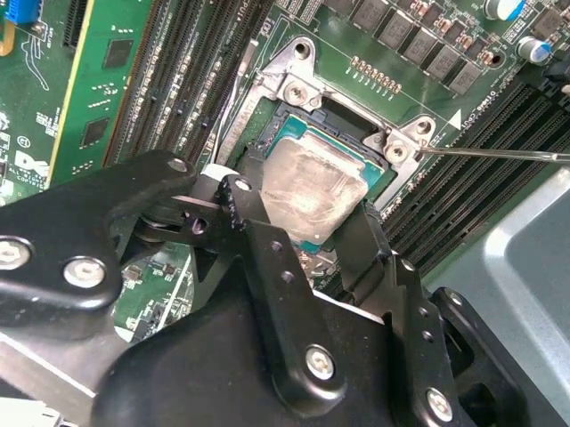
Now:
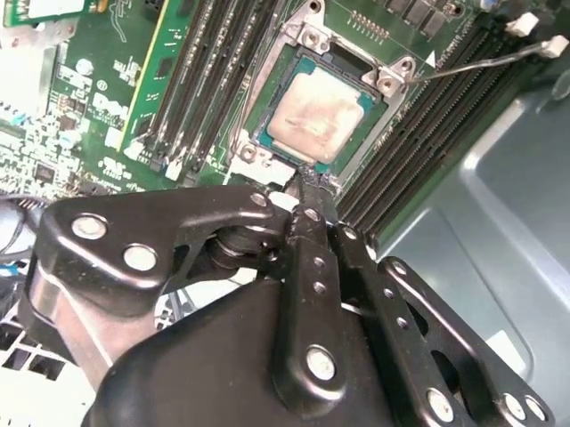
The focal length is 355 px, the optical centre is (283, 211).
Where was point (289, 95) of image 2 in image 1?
[271, 163]
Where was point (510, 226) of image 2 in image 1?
[561, 357]
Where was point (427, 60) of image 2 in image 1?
[451, 121]
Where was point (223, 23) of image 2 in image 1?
[177, 69]
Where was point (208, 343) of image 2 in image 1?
on the gripper
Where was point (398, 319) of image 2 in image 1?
on the gripper
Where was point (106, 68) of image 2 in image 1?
[27, 121]
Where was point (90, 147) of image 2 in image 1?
hidden
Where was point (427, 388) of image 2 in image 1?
on the gripper
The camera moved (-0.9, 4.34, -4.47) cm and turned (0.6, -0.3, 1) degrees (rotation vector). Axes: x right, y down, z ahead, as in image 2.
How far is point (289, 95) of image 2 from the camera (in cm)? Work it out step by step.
In image 1: (271, 163)
Lens distortion: small
With the camera's turn undone = (271, 163) rotated by (-0.6, 0.3, -1) degrees = (272, 167)
Shift in y = 167 - 95 = 72 px
Pixels from centre = 167 - 211 = -44 px
Depth = (focal length * move down - pixels from centre * move ahead) / shift = (355 * 4.34 - (-44) * (-4.47)) / 72 = (1540.7 - 196.68) / 72 = 1344.02 / 72 = 18.7 cm
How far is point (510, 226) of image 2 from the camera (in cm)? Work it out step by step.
In image 1: (561, 357)
Lens distortion: small
With the camera's turn undone = (561, 357) rotated by (-0.6, 0.3, -1) degrees = (568, 357)
Shift in y = 357 - 226 = 131 px
Pixels from centre = 357 - 211 = 146 px
Depth = (focal length * move down - pixels from centre * move ahead) / shift = (355 * 4.34 - 146 * (-4.47)) / 131 = (1540.7 - (-652.62)) / 131 = 2193.32 / 131 = 16.7 cm
